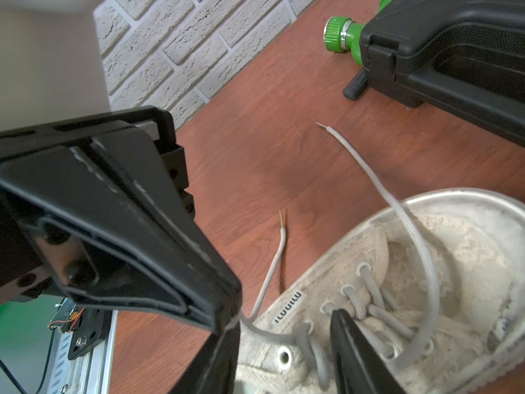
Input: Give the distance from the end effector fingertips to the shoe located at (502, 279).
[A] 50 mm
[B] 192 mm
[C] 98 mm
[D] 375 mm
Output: C
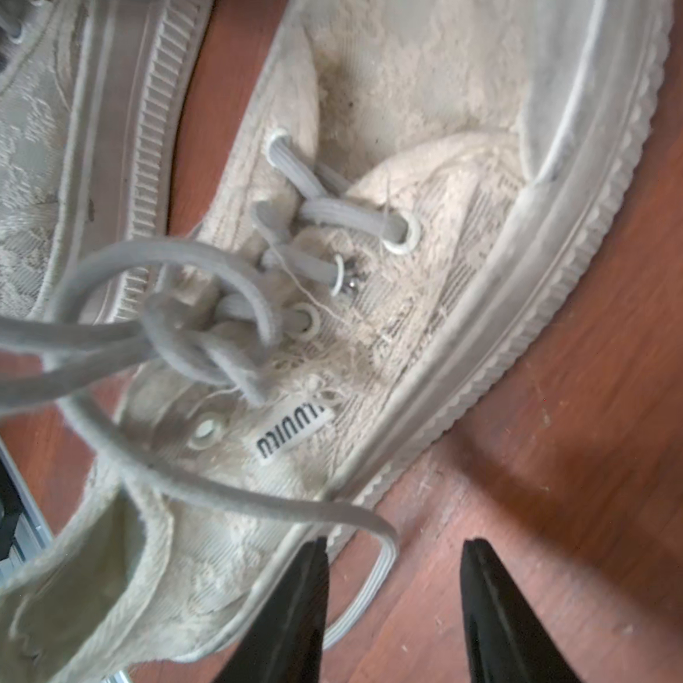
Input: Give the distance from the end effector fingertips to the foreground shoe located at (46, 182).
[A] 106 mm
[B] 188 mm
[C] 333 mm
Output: B
